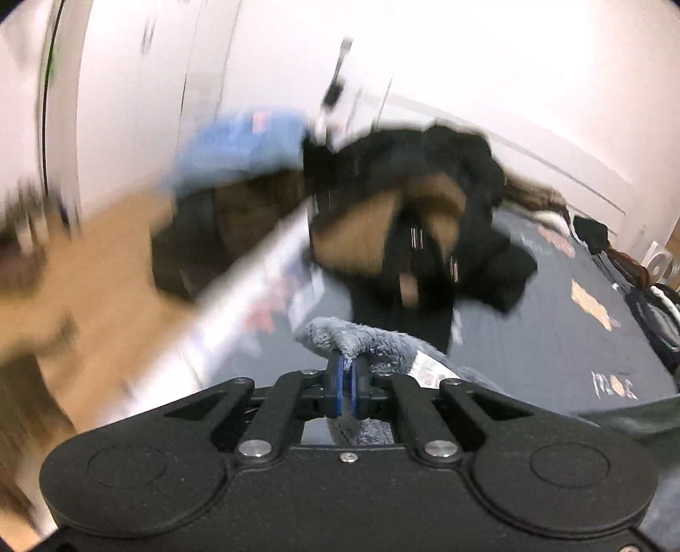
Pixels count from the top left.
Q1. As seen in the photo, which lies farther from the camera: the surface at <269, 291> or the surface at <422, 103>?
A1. surface at <422, 103>

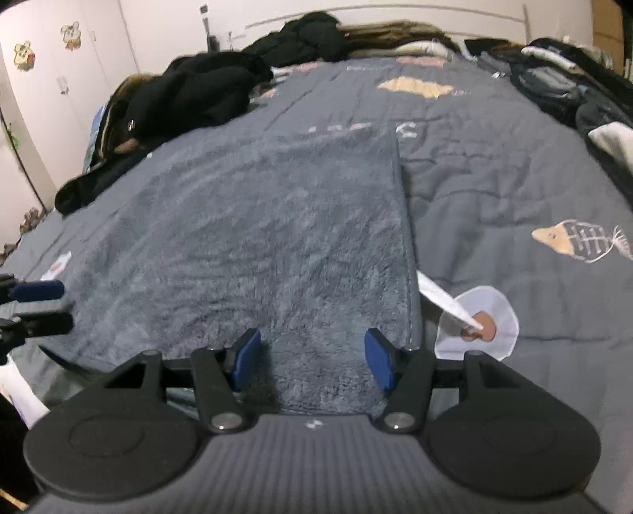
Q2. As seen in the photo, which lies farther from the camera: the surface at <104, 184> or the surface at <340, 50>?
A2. surface at <340, 50>

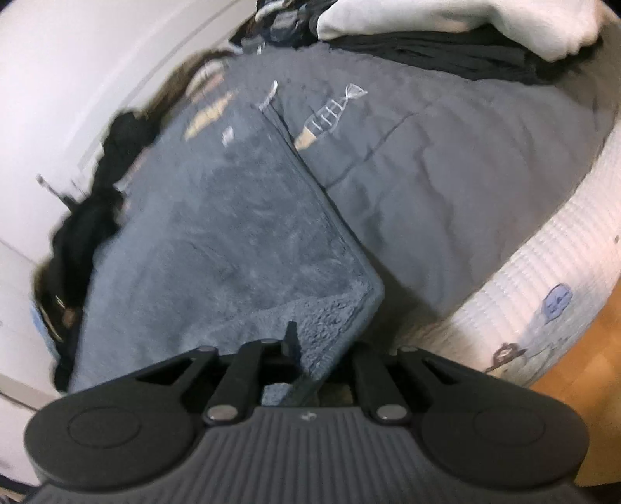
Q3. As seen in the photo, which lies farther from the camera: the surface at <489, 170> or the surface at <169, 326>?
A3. surface at <169, 326>

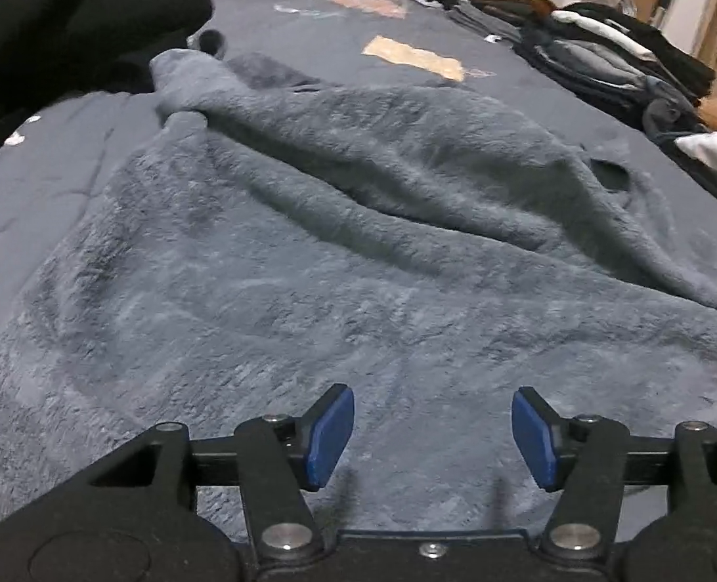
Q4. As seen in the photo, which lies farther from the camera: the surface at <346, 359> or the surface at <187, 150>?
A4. surface at <187, 150>

